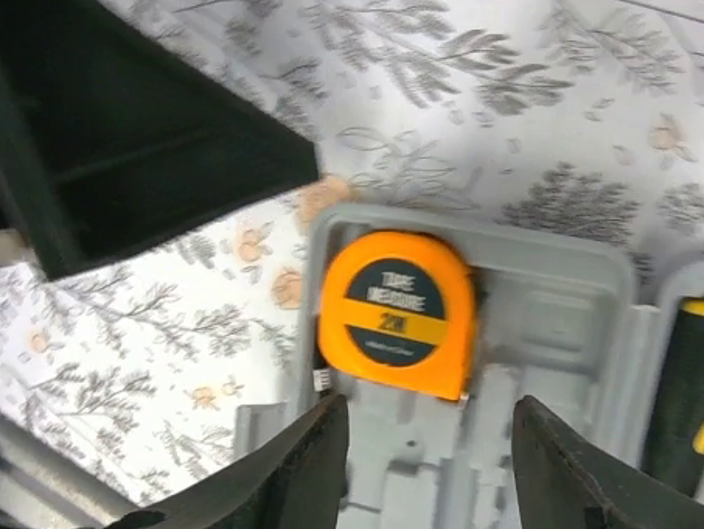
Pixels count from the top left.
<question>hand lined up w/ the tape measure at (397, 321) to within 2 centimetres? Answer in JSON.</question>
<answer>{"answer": false}</answer>
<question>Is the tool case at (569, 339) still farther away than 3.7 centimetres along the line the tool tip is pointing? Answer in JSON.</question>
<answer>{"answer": true}</answer>
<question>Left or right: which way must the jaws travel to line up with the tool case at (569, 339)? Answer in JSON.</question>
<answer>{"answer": "right"}</answer>
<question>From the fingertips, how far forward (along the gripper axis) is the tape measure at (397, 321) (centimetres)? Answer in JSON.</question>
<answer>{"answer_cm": 6.5}</answer>
